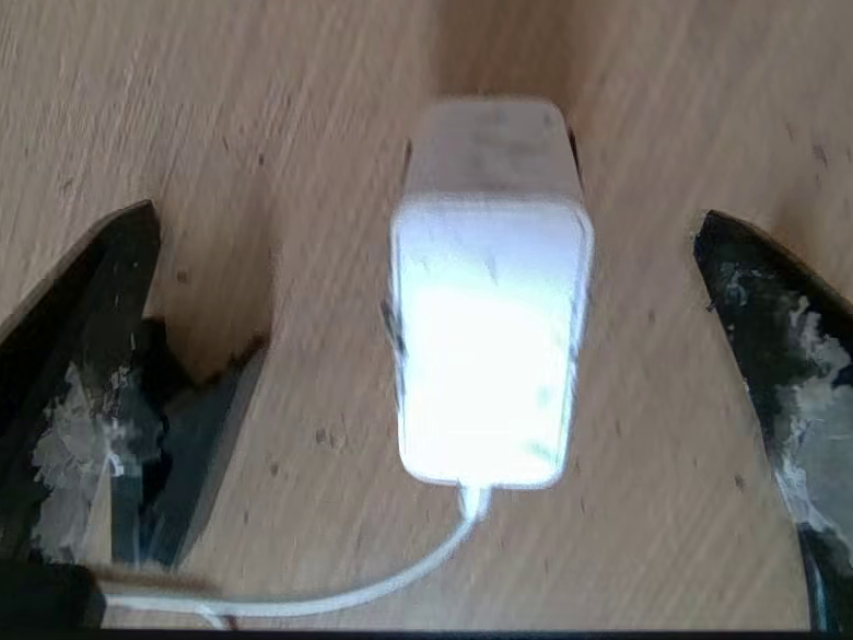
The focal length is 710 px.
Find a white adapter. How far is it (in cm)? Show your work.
Position in the image: (492, 227)
Opposite edges: (393, 293), (586, 293)
Size in the image = 586 - 393 = 193 px
Physical size ≈ 2.9 cm
Depth = focal length * physical size / size in the image = 710 * 2.9 / 193 = 10.7 cm
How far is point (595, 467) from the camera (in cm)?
17.4
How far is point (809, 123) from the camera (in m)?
0.155
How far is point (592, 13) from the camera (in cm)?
15.8
